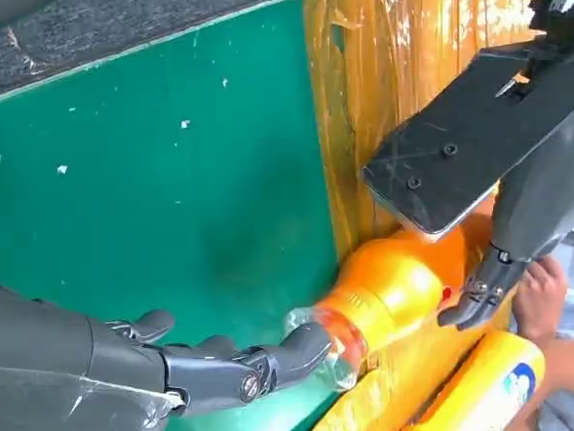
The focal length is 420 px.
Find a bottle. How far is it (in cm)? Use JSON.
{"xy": [403, 273], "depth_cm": 29.9}
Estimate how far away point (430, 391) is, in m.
0.55
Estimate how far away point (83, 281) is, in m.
0.22
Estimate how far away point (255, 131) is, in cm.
25.6
